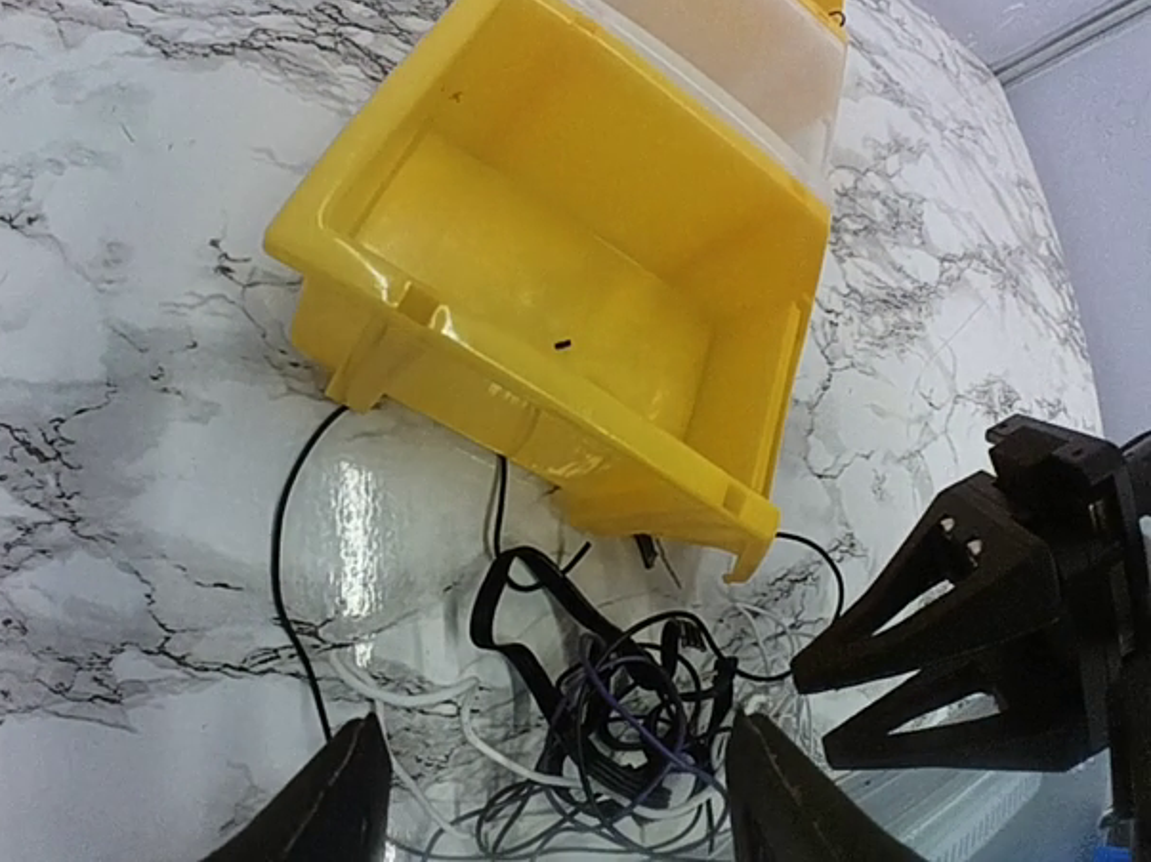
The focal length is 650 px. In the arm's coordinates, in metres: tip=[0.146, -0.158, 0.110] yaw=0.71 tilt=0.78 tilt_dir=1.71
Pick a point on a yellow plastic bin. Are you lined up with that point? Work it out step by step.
Yellow plastic bin: pixel (550, 256)
Going straight down, the gripper lands at: (396, 655)
Gap right in the picture ~ 0.054 m
Gap up in the picture ~ 0.140 m
Picture right, in the arm's axes = (cos(yaw), sin(yaw)) = (cos(0.71), sin(0.71)) = (0.758, 0.652)
Picture up, in the arm's axes = (-sin(yaw), cos(yaw)) = (-0.652, 0.758)
Move = gap right * picture right + gap up * picture up = 0.054 * (0.758, 0.652) + 0.140 * (-0.652, 0.758) = (-0.050, 0.141) m
Target = tip + move = (0.146, -0.158) + (-0.050, 0.141) = (0.096, -0.017) m
Length of the move = sqrt((-0.050)**2 + 0.141**2) = 0.150 m
Lined up (within 0.02 m)? 0.150 >= 0.02, so no
